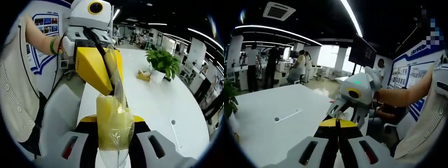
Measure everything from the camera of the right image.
Prompt: Which one is farther, camera-wise: the flat white strip seen at (288, 115) or the point at (286, 34)?
Options: the flat white strip seen at (288, 115) | the point at (286, 34)
Response: the point at (286, 34)

Prompt: Who's closer to the camera, the point at (340, 51) or the point at (309, 39)?
Options: the point at (340, 51) | the point at (309, 39)
Response: the point at (309, 39)

Prompt: Which is the more faraway one, the point at (383, 56) or the point at (341, 20)?
Options: the point at (341, 20) | the point at (383, 56)
Response: the point at (383, 56)

Prompt: Estimate depth: the point at (387, 79).
Options: 12.8 ft | 3.9 ft | 7.1 ft
Response: 12.8 ft

Prompt: From the camera, how far is the point at (311, 79)?
Options: 58.3 ft | 37.4 ft | 24.0 ft | 15.4 ft
Response: 15.4 ft

